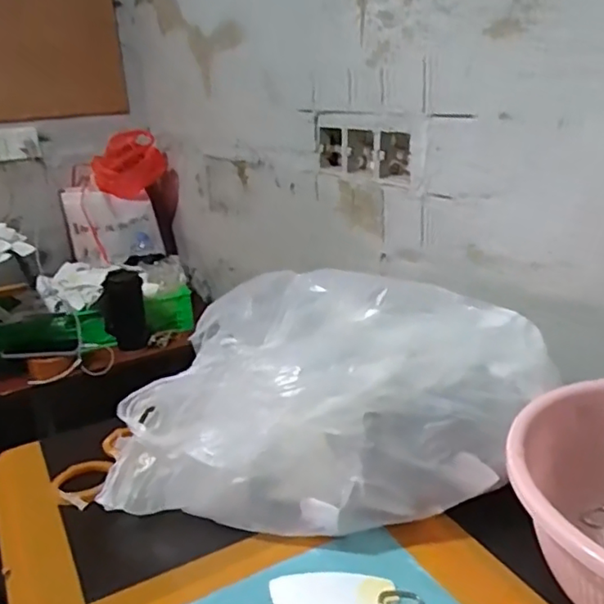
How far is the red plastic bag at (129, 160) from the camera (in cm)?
167.4
